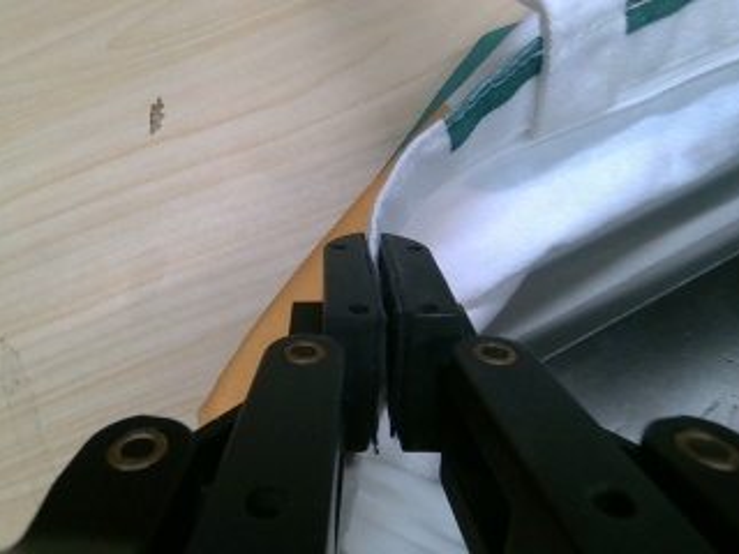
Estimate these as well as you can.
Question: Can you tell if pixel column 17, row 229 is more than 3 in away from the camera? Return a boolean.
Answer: true

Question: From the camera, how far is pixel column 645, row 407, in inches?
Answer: Approximately 6.1 in.

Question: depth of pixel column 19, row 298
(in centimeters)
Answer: 18.0 cm from the camera.

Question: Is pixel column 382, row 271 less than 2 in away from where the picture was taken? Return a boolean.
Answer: false

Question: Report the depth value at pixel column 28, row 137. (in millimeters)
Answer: 194 mm.

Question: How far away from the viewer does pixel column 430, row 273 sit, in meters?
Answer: 0.095 m from the camera.

